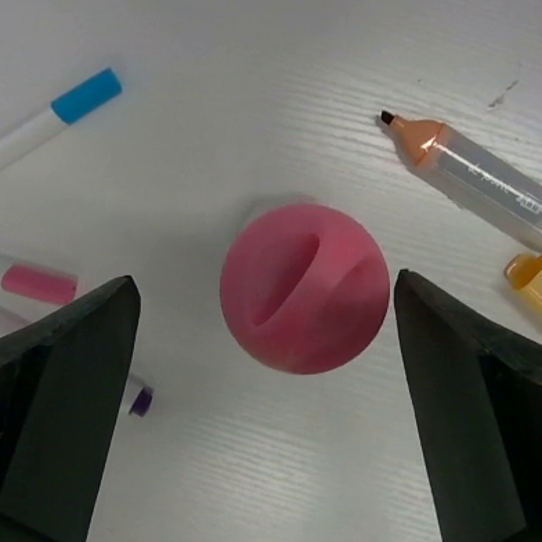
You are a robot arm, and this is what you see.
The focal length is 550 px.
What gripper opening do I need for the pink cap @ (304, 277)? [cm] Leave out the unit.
4.0
